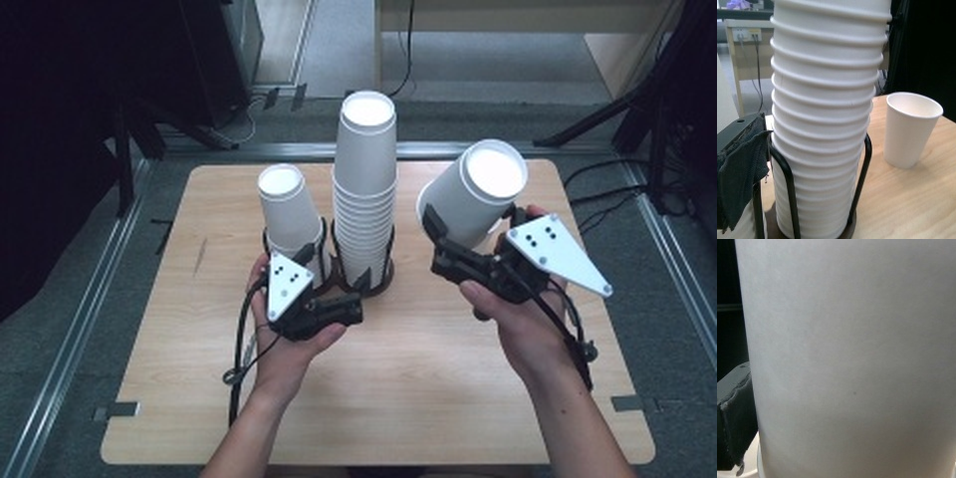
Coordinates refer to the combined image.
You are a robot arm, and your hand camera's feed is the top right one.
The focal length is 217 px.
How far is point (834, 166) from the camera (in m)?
0.180
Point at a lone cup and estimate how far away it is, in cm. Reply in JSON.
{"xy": [908, 129], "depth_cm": 32.5}
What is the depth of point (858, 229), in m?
0.267
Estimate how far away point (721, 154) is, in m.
0.066
